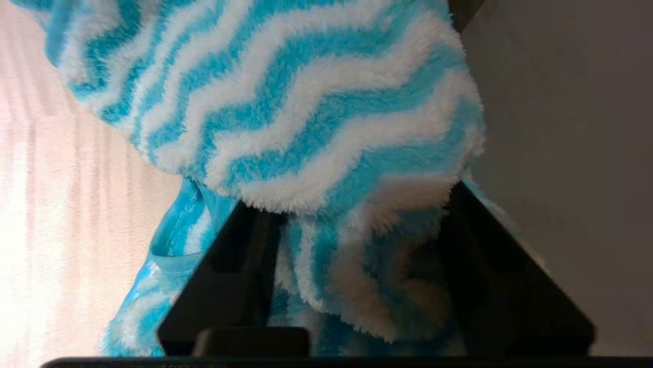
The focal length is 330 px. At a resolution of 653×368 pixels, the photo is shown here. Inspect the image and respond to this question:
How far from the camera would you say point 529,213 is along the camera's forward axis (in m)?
0.143

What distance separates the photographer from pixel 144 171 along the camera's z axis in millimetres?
185

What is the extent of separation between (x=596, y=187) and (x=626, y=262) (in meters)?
0.026

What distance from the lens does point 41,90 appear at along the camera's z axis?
0.192 m

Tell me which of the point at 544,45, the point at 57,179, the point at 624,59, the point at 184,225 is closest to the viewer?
the point at 624,59

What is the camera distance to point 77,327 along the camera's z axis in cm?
16.1

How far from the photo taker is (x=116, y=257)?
172 millimetres

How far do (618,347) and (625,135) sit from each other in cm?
7.8

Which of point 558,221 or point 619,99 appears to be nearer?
point 619,99

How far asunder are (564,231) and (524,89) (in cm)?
5.8

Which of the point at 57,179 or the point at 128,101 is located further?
the point at 57,179

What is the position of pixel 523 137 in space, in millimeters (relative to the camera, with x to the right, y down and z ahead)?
(82, -20, 136)

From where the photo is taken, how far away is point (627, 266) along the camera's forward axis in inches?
4.19

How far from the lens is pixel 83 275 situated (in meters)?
0.167

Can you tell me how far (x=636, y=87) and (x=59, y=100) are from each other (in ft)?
0.872

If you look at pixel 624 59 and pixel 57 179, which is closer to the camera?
pixel 624 59

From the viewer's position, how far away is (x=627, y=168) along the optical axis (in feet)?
0.326

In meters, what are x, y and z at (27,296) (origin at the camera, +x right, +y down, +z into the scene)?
(-0.149, 0.056, 0.162)

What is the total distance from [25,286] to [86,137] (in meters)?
0.083

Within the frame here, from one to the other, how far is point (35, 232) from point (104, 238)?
35mm

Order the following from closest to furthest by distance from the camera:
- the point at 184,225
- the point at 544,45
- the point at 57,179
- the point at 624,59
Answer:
the point at 624,59
the point at 544,45
the point at 184,225
the point at 57,179

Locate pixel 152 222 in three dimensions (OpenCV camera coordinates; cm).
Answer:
(-9.5, 2.1, 17.8)

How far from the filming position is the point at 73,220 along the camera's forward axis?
0.174 metres
